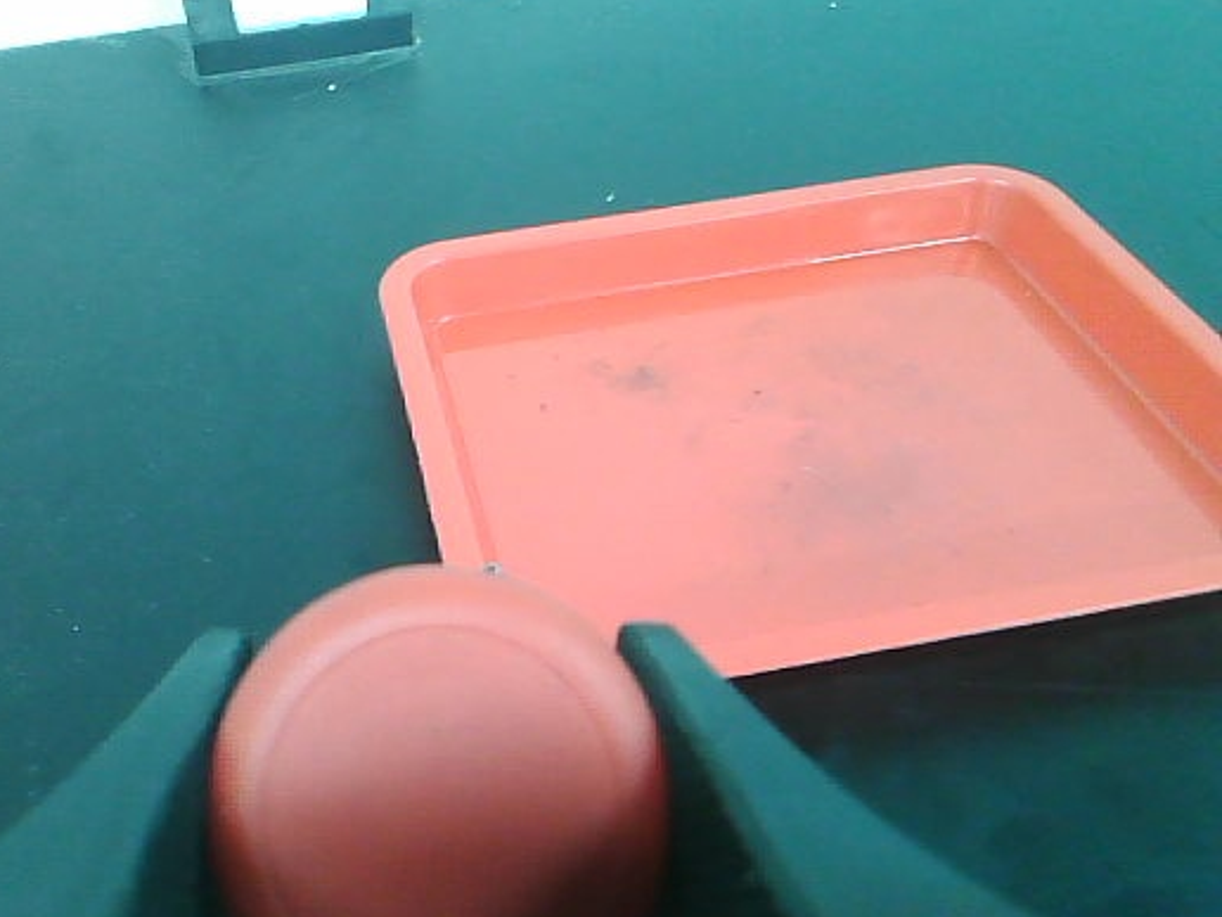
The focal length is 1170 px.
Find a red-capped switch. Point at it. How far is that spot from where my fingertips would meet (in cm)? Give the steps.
Where the fingertips would meet: pixel (445, 706), depth ≈ 12.0 cm
Red-capped switch: pixel (444, 821), depth ≈ 9.5 cm
Ahead = object depth - fingertip depth = 9.5 - 12.0 = -2.5 cm
Right of the fingertips ≈ 0.0 cm
Down from the fingertips ≈ 0.3 cm
Total distance = sqrt(ahead^2 + right^2 + down^2) = sqrt((-2.5)^2 + 0.0^2 + 0.3^2) = 2.5 cm
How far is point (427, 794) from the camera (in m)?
0.095
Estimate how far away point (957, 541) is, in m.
0.443
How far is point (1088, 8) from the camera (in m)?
0.775
